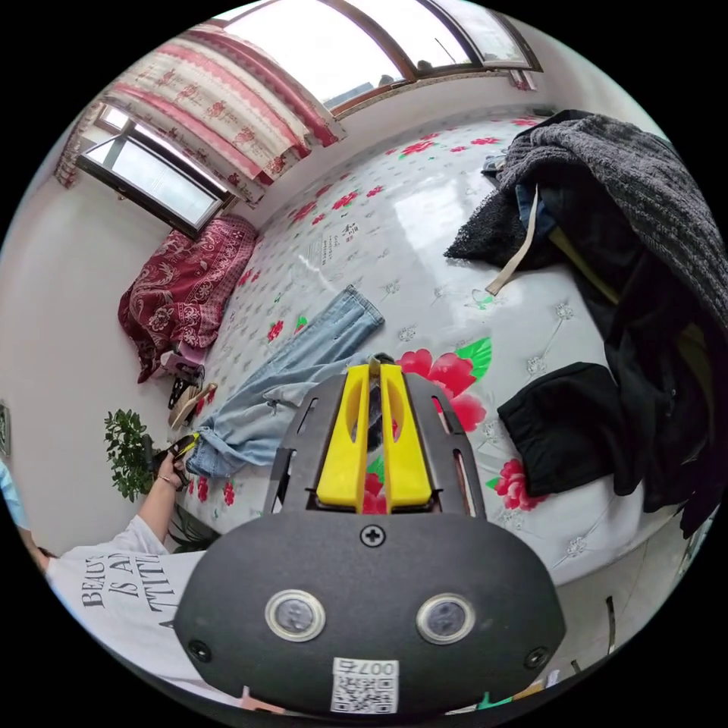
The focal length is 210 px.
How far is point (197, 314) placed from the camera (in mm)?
889

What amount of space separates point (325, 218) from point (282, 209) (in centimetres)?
77.5

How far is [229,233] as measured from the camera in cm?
113.6

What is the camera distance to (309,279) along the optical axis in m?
0.642

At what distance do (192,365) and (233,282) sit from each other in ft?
1.814

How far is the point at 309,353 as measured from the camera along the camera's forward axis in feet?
1.563

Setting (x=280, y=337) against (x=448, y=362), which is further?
(x=280, y=337)

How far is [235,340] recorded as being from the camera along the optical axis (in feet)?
2.651

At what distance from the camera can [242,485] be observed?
495mm

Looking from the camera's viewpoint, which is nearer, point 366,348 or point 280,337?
point 366,348

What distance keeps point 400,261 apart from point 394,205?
0.304 metres

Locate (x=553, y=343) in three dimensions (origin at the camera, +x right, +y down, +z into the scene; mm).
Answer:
(275, -46, 242)

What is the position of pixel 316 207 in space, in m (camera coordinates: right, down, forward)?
(-0.266, -0.879, 0.912)

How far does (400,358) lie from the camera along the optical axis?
37.2 centimetres

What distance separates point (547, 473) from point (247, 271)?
148.6 centimetres

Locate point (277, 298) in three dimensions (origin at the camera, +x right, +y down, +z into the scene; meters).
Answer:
(-0.329, -0.277, 0.716)

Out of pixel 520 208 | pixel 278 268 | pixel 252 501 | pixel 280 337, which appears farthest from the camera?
pixel 278 268

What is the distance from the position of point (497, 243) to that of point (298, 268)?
0.663m

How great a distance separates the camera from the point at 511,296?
0.297 metres

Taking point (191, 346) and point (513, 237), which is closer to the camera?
point (513, 237)

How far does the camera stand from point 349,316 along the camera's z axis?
461 mm

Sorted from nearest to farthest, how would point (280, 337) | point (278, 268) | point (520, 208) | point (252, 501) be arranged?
point (520, 208) → point (252, 501) → point (280, 337) → point (278, 268)

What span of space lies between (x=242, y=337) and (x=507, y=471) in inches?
36.20
